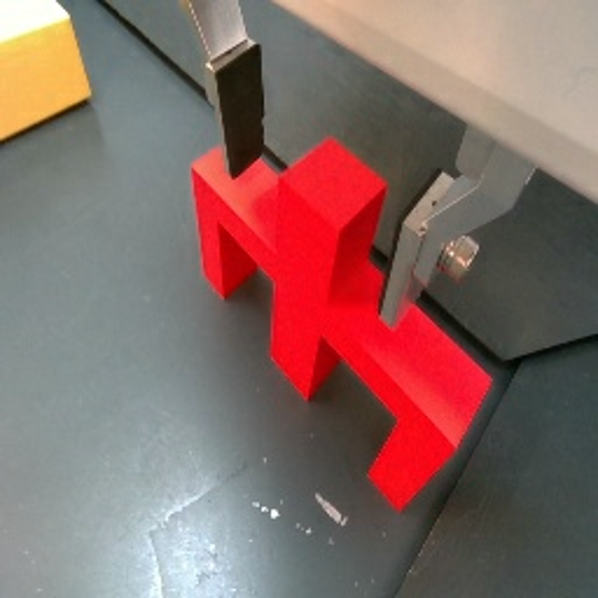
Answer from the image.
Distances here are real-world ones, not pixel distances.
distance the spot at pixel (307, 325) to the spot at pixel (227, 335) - 7.0 centimeters
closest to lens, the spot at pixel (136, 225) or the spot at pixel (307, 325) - the spot at pixel (307, 325)
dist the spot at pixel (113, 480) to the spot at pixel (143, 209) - 14.6 centimeters
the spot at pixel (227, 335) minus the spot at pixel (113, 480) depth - 4.3 centimeters
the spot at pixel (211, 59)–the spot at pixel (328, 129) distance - 14.2 centimeters
